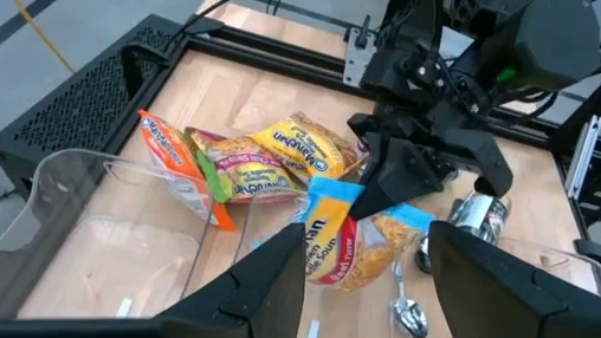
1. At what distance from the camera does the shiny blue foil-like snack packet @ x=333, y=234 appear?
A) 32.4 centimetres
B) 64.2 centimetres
A) 32.4 centimetres
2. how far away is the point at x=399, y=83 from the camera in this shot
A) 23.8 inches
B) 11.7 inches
B) 11.7 inches
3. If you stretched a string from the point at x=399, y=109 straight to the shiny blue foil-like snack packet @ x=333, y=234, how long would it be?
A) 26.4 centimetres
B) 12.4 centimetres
B) 12.4 centimetres
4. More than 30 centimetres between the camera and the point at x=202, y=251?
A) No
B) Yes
B) Yes
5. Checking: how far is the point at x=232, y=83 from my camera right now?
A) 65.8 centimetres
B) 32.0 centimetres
A) 65.8 centimetres
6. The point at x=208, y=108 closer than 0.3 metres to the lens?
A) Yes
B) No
B) No
